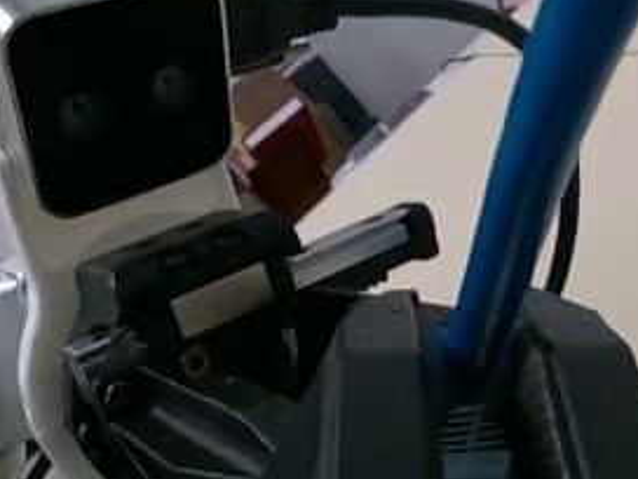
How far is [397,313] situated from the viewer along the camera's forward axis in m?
0.09

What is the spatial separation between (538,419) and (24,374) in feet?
0.43

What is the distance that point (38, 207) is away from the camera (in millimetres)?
168

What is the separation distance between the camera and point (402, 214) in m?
0.19

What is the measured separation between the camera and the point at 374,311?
8.6cm

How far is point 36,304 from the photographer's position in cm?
17.7

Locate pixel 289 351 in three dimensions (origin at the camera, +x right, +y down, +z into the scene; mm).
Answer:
(-5, 21, 171)

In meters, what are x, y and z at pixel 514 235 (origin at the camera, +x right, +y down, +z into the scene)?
(0.015, 0.000, 0.070)

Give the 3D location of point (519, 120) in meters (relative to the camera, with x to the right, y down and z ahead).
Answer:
(0.014, -0.008, 0.064)

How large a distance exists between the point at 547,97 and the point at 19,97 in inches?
4.55

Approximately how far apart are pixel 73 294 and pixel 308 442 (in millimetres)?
118

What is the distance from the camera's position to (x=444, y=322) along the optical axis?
0.283 feet

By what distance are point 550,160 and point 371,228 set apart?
0.12m

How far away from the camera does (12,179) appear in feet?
0.55

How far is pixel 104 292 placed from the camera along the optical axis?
0.528 ft

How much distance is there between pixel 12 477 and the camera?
0.27 m
